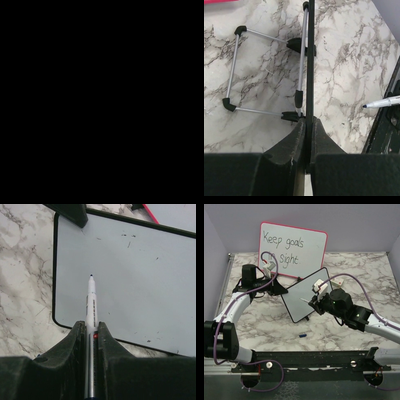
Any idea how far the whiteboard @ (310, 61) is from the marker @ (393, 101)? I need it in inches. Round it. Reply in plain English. A straight line from the whiteboard @ (310, 61) to the marker @ (393, 101) would be 4 inches long.
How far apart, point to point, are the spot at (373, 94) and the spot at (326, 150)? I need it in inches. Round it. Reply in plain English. A straight line from the spot at (373, 94) to the spot at (326, 150) would be 20 inches long.
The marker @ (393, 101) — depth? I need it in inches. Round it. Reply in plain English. The estimated depth of the marker @ (393, 101) from the camera is 8 inches.
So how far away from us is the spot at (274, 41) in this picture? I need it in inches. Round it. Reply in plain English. Seen from the camera, the spot at (274, 41) lies at a depth of 15 inches.
